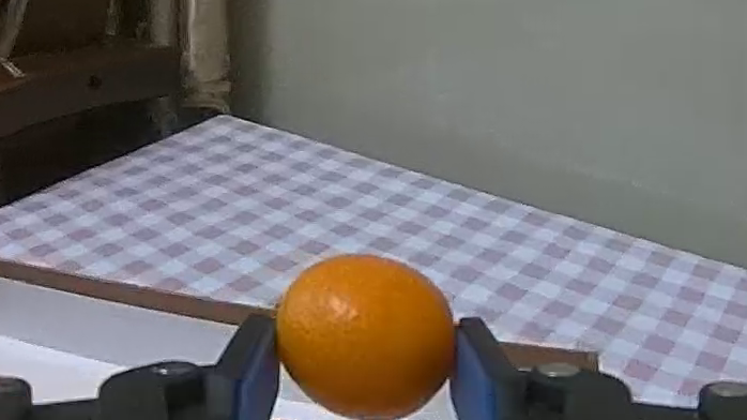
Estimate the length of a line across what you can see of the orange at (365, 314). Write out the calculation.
Real size ~ 3.0 cm
Edge pixels: (365, 255), (365, 419)
Apparent size = 419 - 255 = 164 px
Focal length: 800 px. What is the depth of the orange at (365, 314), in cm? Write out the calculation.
Depth = focal length * real size / apparent size = 800 * 3.0 / 164 = 14.6 cm
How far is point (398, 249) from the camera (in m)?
0.484
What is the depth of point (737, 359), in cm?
37.1
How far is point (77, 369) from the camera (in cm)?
34.8
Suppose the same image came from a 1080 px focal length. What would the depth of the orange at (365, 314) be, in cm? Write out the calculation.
Depth = focal length * real size / apparent size = 1080 * 3.0 / 164 = 19.8 cm
